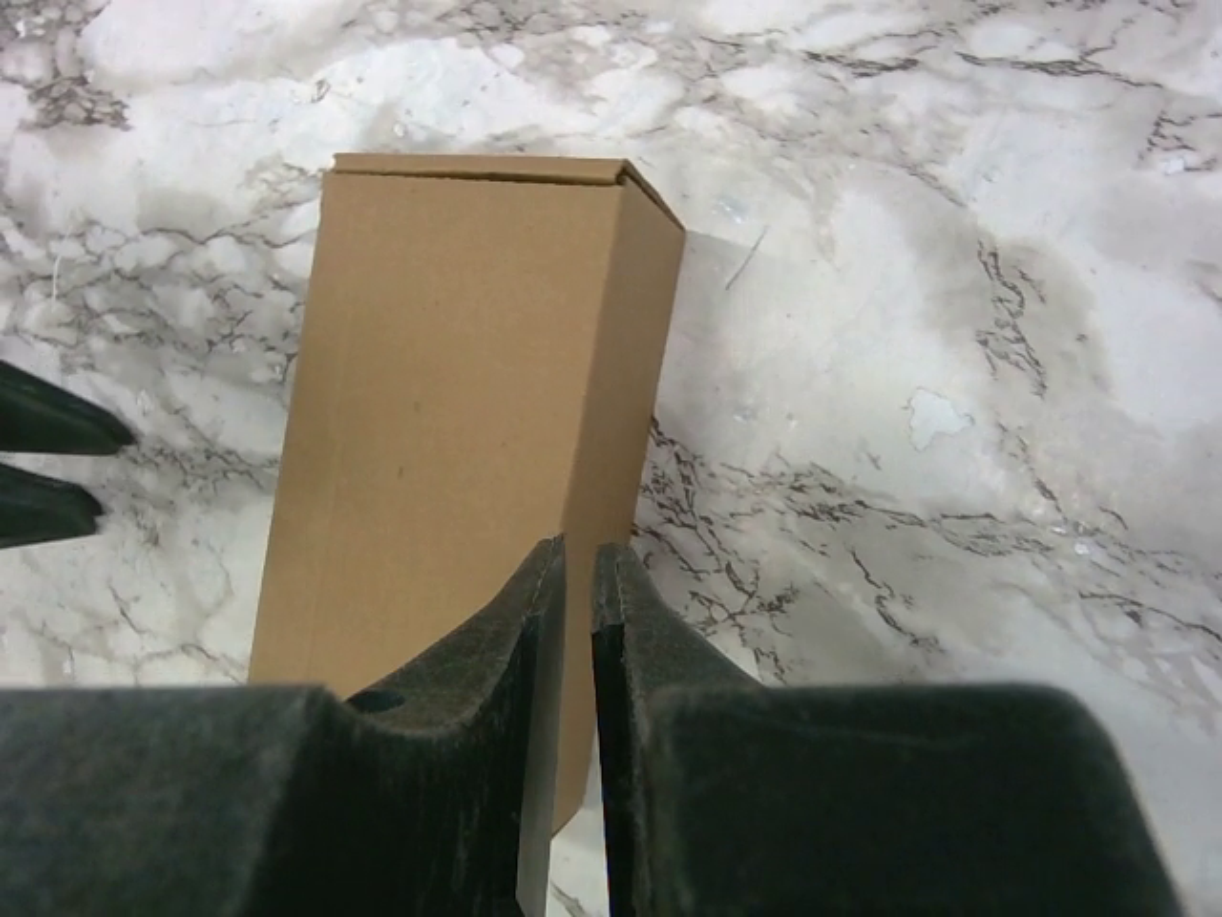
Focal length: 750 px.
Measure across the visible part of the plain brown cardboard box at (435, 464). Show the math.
True size ≈ 10.2 cm
Opposite edges: (285, 437), (635, 501)
Size in the image = sqrt((635 - 285)^2 + (501 - 437)^2) = 356 px
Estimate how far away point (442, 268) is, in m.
0.195
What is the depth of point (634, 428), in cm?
21.7
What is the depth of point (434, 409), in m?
0.196
